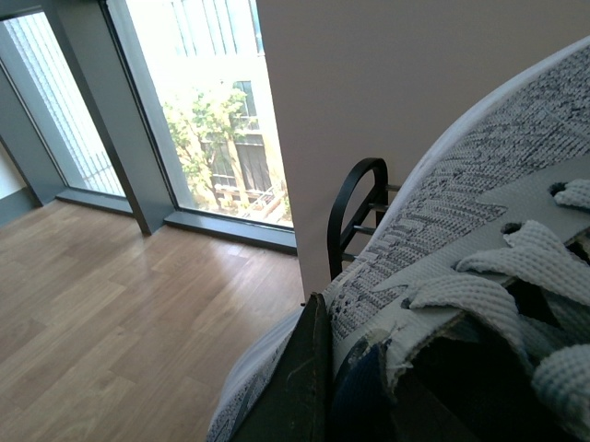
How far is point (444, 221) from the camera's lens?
8.9cm

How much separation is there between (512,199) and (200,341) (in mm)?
1140

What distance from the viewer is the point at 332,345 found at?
0.08 meters

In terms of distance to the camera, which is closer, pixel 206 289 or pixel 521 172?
pixel 521 172

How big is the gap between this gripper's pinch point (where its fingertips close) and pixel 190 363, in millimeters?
1057

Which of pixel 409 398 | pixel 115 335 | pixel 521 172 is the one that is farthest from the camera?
pixel 115 335

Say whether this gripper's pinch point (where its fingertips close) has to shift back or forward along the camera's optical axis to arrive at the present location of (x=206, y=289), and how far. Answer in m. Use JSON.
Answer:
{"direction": "forward", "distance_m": 1.223}

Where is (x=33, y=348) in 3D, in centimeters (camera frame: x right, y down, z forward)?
(-84.3, 39.8, 117.7)

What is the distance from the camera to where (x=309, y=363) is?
0.229 feet

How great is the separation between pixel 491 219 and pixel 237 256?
1.44 meters

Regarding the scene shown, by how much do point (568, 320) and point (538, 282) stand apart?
0.01m

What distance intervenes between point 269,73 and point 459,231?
0.48 meters

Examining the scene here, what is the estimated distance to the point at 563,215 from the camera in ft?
0.24

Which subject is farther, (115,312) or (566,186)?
(115,312)

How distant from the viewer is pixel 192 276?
1402 mm

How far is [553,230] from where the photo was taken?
0.07 meters

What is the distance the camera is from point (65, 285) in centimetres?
145.6

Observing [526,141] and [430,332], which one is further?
[526,141]

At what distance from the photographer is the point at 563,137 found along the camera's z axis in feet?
0.29

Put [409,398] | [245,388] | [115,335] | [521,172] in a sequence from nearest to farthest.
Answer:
[409,398] < [521,172] < [245,388] < [115,335]

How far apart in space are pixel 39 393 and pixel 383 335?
50.38 inches

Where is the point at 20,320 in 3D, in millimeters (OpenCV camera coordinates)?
(-980, 342, 1304)

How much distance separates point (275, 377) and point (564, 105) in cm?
9.7

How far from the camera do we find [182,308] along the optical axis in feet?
4.11

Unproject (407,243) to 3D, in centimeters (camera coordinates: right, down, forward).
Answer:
(2.8, 0.4, 9.1)

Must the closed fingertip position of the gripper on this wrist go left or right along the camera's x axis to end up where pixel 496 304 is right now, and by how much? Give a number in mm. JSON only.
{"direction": "right", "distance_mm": 28}

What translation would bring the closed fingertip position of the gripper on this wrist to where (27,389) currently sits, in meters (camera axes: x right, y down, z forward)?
(-0.768, 0.446, 0.934)
